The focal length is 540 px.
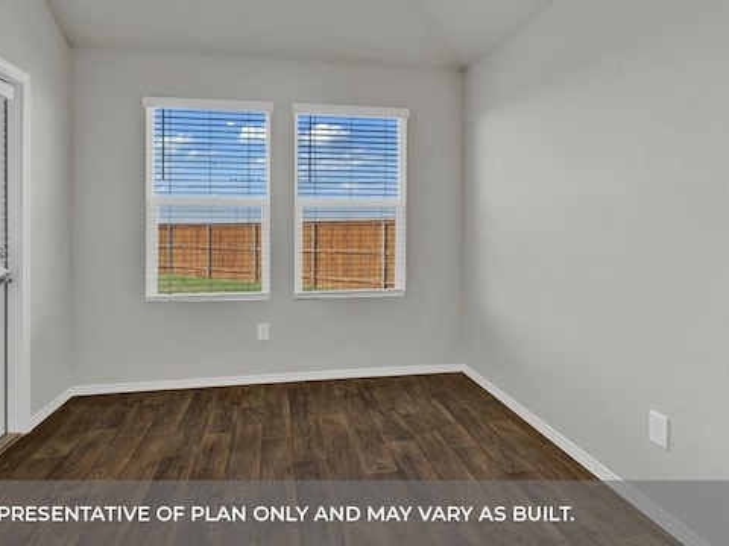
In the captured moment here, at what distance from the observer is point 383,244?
426 cm

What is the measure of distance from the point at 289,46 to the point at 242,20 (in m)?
0.38

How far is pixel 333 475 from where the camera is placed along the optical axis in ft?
8.35

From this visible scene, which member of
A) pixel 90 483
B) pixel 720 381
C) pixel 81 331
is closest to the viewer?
pixel 720 381

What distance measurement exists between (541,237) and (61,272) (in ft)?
10.1

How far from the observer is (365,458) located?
2.73 meters

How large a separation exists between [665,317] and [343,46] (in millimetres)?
2827

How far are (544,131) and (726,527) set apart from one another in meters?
2.09

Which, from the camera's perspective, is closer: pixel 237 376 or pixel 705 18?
pixel 705 18

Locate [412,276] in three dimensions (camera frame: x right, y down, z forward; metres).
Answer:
(0.38, 0.03, 4.27)

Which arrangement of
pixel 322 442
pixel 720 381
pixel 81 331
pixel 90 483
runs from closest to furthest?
pixel 720 381 < pixel 90 483 < pixel 322 442 < pixel 81 331

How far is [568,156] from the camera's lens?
2.84 metres

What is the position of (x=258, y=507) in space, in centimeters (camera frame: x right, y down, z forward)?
(-44, 98, 224)

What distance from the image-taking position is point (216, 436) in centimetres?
301

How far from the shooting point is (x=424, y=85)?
13.8 ft

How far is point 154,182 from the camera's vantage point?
382cm

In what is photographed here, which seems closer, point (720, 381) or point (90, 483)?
point (720, 381)

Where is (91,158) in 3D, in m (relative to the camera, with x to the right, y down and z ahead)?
(-1.89, -0.79, 3.70)

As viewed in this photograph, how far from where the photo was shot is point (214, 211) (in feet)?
12.9

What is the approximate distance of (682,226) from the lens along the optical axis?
2.05 metres

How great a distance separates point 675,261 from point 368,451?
1.70 m

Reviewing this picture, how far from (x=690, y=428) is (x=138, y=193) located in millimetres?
3512

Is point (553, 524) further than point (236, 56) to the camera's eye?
No
